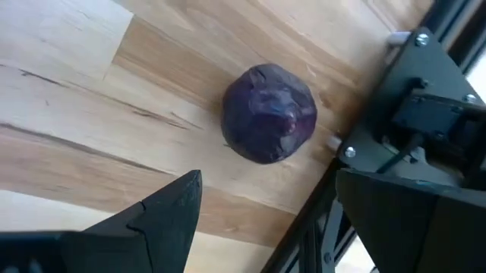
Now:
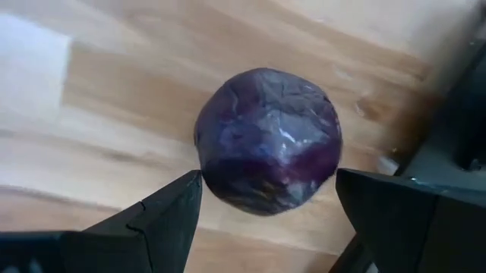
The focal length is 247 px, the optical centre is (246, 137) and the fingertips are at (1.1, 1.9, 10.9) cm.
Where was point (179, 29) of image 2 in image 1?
[215, 23]
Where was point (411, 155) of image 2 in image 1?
[348, 133]
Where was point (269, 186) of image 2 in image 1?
[276, 135]
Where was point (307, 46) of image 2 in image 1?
[293, 49]
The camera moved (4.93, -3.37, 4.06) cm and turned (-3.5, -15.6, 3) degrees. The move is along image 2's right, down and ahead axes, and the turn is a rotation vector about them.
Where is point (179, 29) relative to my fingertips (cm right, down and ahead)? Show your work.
Match in image 1: (215, 23)
Lens distortion: small
With the camera's turn undone = (215, 23) rotated by (3.5, 15.6, -3) degrees = (276, 4)
Shift in x = 276 - 179 = 97 px
Pixels from centre = 276 - 246 = 30 px
Depth = (focal length × move right - pixels from centre × move ahead) / shift = (247 × 4.93 - 30 × 4.06) / 97 = (1217.71 - 121.8) / 97 = 1095.91 / 97 = 11.3 cm
Right of the camera = (x - centre x) × depth / focal length = (179 - 246) × 11.3 / 247 = -3.1 cm
Down from the camera = (y - centre y) × depth / focal length = (29 - 137) × 11.3 / 247 = -4.9 cm
Offset = (right, down, depth) - fingertips = (-3.1, -4.9, 11.3) - (1.1, 1.9, 10.9) = (-4.2, -6.8, 0.4) cm
Between the fingers? no
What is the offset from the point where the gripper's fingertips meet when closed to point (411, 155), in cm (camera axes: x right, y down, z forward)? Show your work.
Match in image 1: (348, 133)
Lens distortion: small
With the camera's turn undone = (348, 133) rotated by (3.5, 15.6, -3) degrees = (439, 107)
Shift in y = 107 - 155 = -48 px
Pixels from centre = 107 - 137 = -30 px
Depth = (focal length × move down - pixels from centre × move ahead) / shift = (247 × (-3.37) - (-30) × 4.06) / (-48) = (-832.39 - (-121.8)) / (-48) = -710.59 / (-48) = 14.8 cm
Right of the camera = (x - centre x) × depth / focal length = (411 - 246) × 14.8 / 247 = 9.9 cm
Down from the camera = (y - centre y) × depth / focal length = (155 - 137) × 14.8 / 247 = 1.1 cm
Offset = (right, down, depth) - fingertips = (9.9, 1.1, 14.8) - (1.1, 1.9, 10.9) = (8.8, -0.8, 3.9) cm
Between the fingers? no
